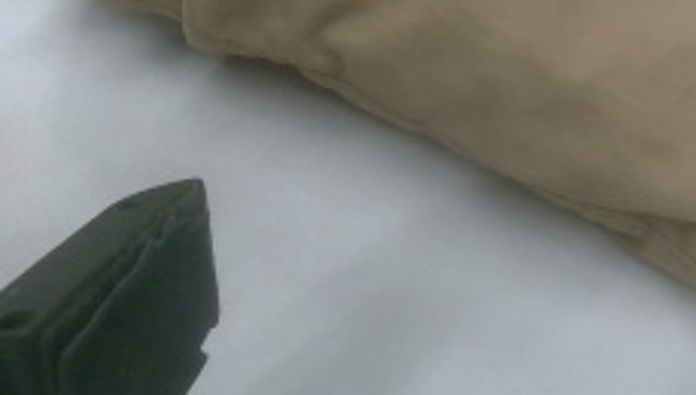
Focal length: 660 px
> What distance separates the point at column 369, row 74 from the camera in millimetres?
154mm
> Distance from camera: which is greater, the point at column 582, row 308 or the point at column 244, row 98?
the point at column 244, row 98
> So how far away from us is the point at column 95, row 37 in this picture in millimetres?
185mm
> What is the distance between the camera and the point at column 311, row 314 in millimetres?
152mm
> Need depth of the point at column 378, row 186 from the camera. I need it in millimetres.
167mm
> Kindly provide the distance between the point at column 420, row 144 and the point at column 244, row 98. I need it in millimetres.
48mm
